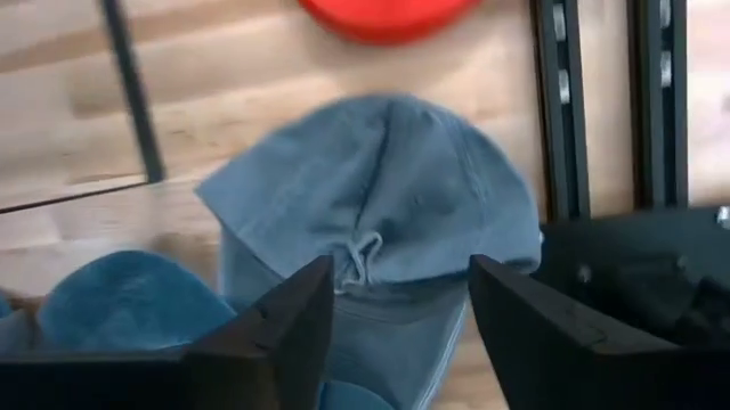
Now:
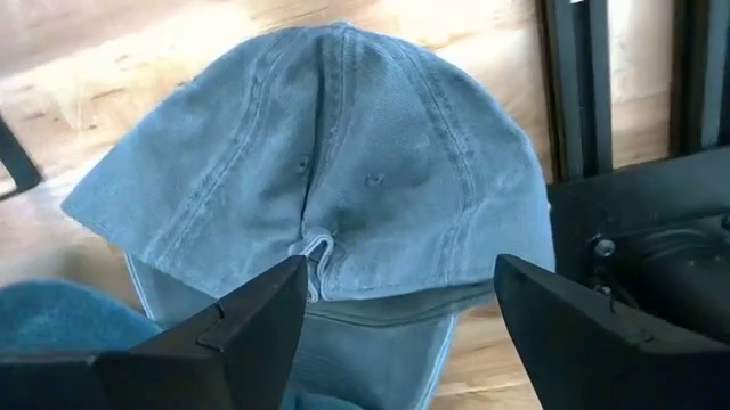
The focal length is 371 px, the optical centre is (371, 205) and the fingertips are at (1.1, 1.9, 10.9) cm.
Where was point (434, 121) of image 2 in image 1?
[463, 167]
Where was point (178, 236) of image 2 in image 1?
[264, 226]
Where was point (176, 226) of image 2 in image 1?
[265, 219]
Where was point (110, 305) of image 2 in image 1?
[191, 279]
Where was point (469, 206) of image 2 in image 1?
[482, 225]
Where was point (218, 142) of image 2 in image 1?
[305, 164]
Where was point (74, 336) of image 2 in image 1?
[163, 297]
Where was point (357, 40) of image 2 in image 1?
[417, 105]
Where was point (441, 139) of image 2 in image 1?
[467, 181]
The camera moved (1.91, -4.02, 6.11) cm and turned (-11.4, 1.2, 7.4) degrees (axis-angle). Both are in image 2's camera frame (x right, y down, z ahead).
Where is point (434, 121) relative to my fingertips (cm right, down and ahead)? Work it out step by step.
Same point in image 1: (463, 167)
Lens distortion: small
Corrected for the turn = (463, 167) rotated by (11.4, -1.2, -7.4) degrees = (448, 79)
Shift in y = 79 - 121 = -42 px
Pixels from centre = 79 - 205 = -126 px
Depth = (focal length * move down - pixels from centre * move ahead) / shift = (371 * (-4.02) - (-126) * 6.11) / (-42) = (-1491.42 - (-769.86)) / (-42) = -721.56 / (-42) = 17.2 cm
Right of the camera = (x - centre x) * depth / focal length = (434 - 371) * 17.2 / 371 = 2.9 cm
Down from the camera = (y - centre y) * depth / focal length = (121 - 205) * 17.2 / 371 = -3.9 cm
From the fingertips = (right, down, depth) - fingertips = (2.9, -3.9, 17.2) - (1.1, 1.9, 10.9) = (1.8, -5.8, 6.3) cm
Between the fingers? no
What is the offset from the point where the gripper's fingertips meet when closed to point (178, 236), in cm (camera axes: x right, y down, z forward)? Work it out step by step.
Same point in image 1: (264, 226)
Lens distortion: small
Corrected for the turn = (264, 226) rotated by (11.4, -1.2, -7.4) degrees = (254, 166)
Shift in x = 254 - 178 = 76 px
Pixels from centre = 254 - 371 = -117 px
Depth = (focal length * move right - pixels from centre * move ahead) / shift = (371 * 1.91 - (-117) * 6.11) / 76 = (708.61 - (-714.87)) / 76 = 1423.48 / 76 = 18.7 cm
Right of the camera = (x - centre x) * depth / focal length = (178 - 371) * 18.7 / 371 = -9.7 cm
Down from the camera = (y - centre y) * depth / focal length = (236 - 205) * 18.7 / 371 = 1.6 cm
From the fingertips = (right, down, depth) - fingertips = (-9.7, 1.6, 18.7) - (1.1, 1.9, 10.9) = (-10.8, -0.3, 7.8) cm
Between the fingers? no
